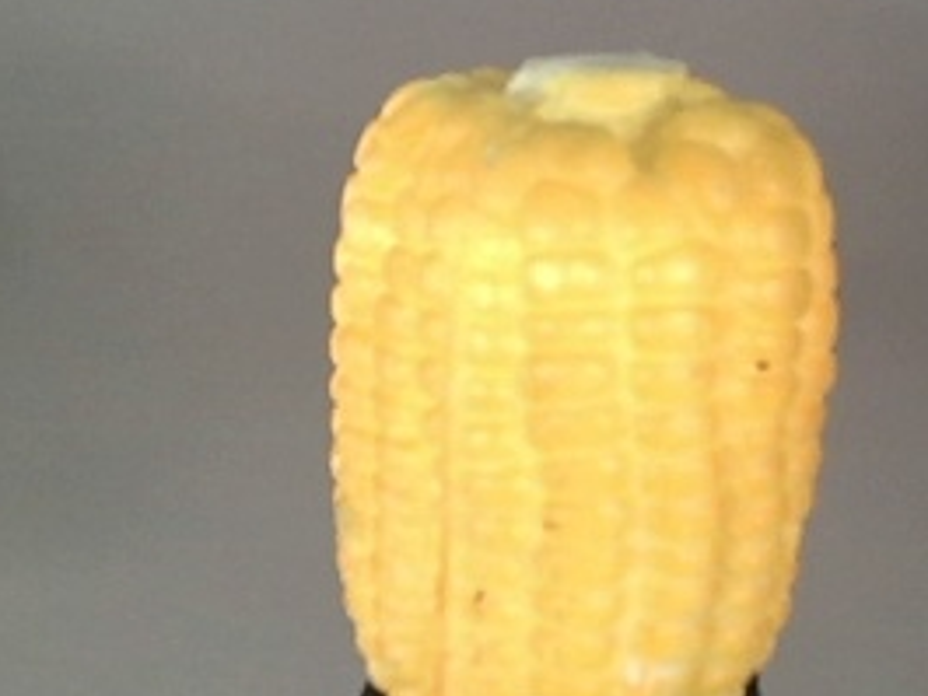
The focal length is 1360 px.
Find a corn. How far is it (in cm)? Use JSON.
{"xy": [590, 243], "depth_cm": 11.7}
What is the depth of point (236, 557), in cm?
53.2
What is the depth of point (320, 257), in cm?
49.1
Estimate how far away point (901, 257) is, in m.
0.489
